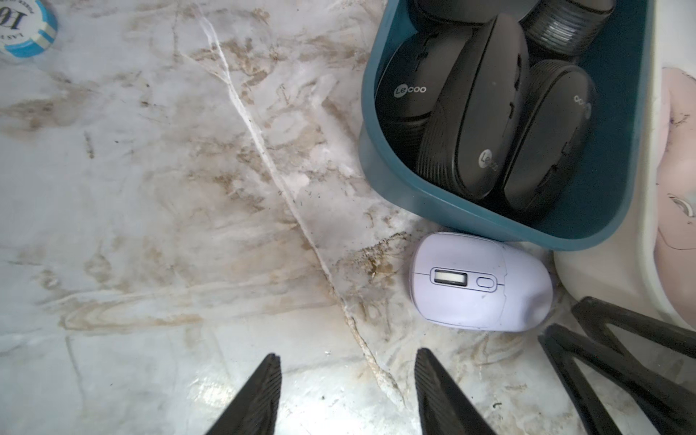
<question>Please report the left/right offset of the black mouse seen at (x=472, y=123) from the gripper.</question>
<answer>Roughly 0.064m to the right.</answer>
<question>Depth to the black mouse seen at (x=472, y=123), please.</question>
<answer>About 0.121m from the camera.</answer>
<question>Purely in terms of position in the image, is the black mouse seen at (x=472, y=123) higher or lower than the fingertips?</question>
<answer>The black mouse seen at (x=472, y=123) is higher in the image.</answer>
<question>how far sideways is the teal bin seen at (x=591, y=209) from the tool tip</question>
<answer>About 0.152m to the right.</answer>
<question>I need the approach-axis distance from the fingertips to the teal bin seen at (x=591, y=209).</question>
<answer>0.076m more.</answer>
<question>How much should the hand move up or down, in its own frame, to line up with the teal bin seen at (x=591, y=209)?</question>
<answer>You need 0.029m up.</answer>
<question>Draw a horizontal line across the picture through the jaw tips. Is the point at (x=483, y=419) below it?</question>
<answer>Yes.</answer>
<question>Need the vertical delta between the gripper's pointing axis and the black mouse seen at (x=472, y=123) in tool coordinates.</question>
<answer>Should be 0.076m up.</answer>
